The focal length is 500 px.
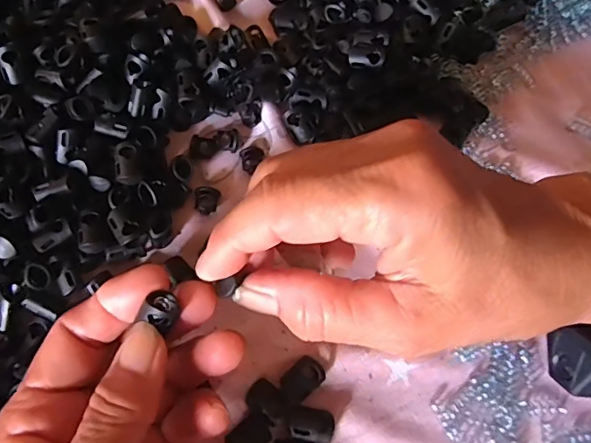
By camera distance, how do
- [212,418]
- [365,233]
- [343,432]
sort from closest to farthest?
[365,233]
[212,418]
[343,432]

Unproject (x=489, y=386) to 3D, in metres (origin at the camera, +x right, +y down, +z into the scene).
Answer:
(0.088, 0.076, 0.258)

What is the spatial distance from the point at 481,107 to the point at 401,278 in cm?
15.8

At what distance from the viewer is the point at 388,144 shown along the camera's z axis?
169 mm

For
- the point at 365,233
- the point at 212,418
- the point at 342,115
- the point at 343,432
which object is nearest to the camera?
the point at 365,233

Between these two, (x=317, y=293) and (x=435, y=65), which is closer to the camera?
(x=317, y=293)

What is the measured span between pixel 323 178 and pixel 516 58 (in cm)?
20.9

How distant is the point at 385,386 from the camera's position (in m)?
0.255

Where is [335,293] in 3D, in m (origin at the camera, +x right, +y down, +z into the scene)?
(0.013, 0.024, 0.178)

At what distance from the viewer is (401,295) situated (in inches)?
6.96

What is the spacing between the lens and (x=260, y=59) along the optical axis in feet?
0.892

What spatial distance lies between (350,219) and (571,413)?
0.177 meters

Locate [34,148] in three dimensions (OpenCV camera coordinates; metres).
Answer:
(-0.129, -0.036, 0.228)

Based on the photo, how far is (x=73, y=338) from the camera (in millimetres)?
184

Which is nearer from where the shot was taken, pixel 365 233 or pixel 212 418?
pixel 365 233

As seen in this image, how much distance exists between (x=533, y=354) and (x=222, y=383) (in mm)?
151

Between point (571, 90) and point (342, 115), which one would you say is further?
point (571, 90)

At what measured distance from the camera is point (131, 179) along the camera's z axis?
23.6 centimetres

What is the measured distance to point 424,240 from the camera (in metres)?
0.159

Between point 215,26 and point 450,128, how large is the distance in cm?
14.7

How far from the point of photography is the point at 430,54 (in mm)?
291

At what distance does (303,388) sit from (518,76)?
0.215 meters

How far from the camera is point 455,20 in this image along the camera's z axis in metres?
0.297
